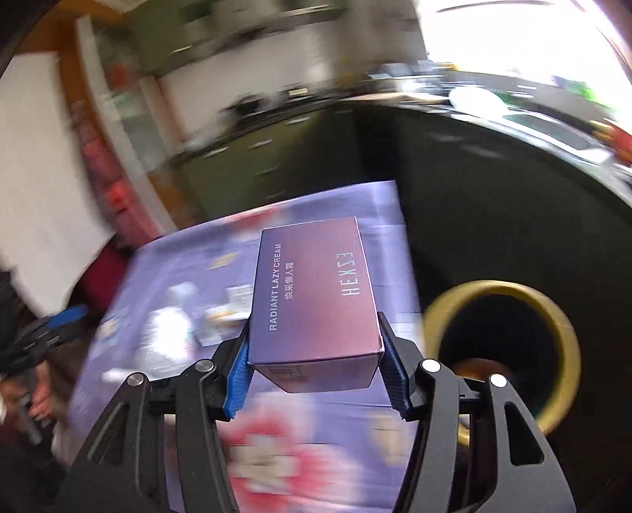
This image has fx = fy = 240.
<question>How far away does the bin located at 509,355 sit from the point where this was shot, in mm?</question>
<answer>Approximately 284 millimetres.</answer>
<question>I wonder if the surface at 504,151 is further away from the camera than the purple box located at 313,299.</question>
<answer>Yes</answer>
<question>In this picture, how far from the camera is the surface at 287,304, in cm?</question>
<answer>Approximately 10.3 centimetres.</answer>
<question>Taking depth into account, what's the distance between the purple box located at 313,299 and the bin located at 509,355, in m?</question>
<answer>Best guess: 0.400 metres.</answer>
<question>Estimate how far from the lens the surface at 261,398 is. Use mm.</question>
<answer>The depth is 218 millimetres.</answer>
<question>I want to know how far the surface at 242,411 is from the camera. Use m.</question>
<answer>It's roughly 0.209 metres from the lens.</answer>
